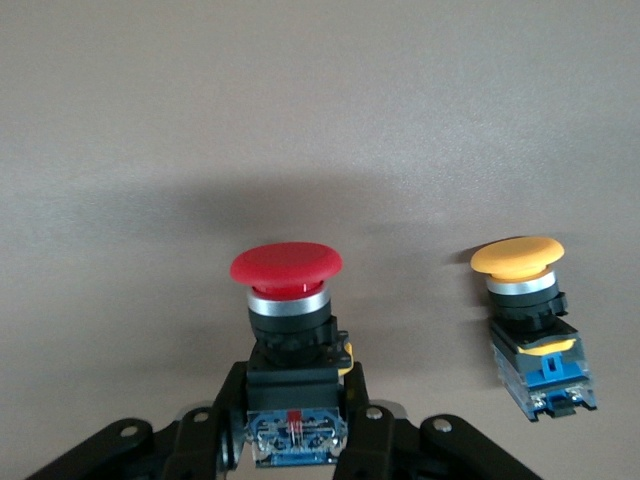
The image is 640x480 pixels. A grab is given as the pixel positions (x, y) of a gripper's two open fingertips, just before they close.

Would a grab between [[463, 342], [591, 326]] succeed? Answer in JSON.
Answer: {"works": true}

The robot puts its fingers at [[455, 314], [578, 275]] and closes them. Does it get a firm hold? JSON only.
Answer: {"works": true}

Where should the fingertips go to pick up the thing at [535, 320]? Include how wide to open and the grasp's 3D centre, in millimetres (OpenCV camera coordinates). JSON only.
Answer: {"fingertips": [[469, 329], [573, 304]], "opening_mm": 51, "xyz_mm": [98, 37, 189]}

